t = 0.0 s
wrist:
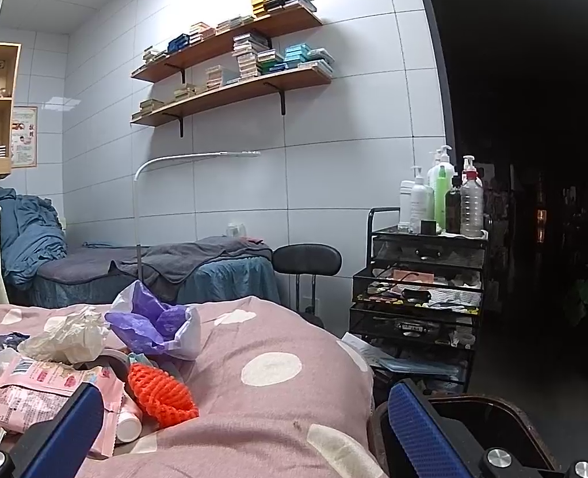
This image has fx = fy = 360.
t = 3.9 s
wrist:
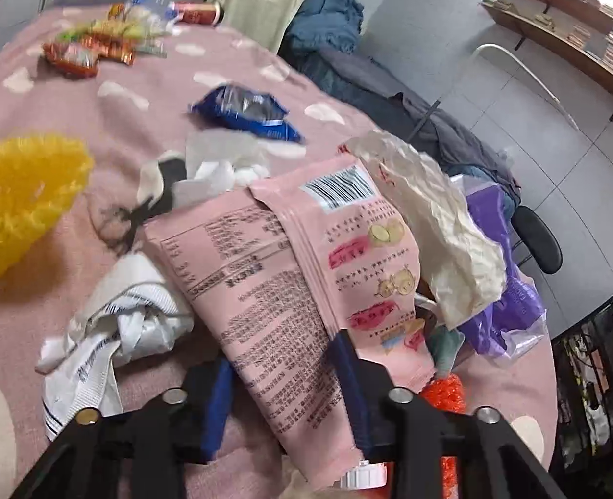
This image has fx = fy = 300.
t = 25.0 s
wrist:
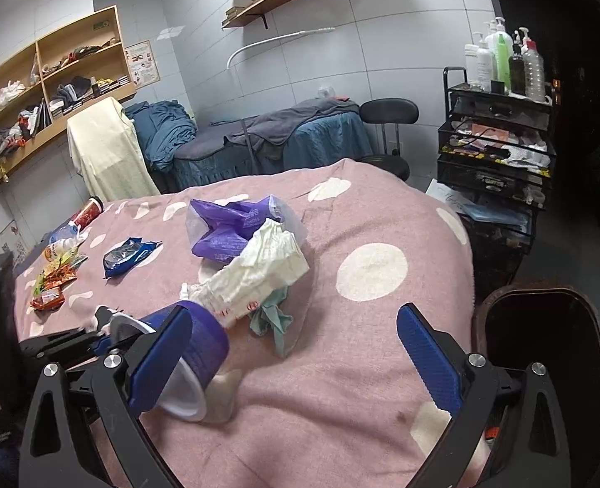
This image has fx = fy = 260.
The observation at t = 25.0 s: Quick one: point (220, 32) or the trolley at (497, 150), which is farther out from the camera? point (220, 32)
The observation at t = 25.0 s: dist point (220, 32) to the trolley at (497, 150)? 7.5 ft
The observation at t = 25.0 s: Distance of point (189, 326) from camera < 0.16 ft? no
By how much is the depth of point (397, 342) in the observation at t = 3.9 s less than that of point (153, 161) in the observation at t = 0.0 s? 6.3 ft
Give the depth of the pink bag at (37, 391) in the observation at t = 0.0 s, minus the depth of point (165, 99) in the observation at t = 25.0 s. -7.0 ft
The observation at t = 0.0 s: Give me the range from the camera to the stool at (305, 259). 5.0 ft
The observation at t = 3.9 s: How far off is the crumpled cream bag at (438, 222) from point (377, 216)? 0.1 ft
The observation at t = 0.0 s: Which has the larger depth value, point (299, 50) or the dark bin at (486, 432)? point (299, 50)
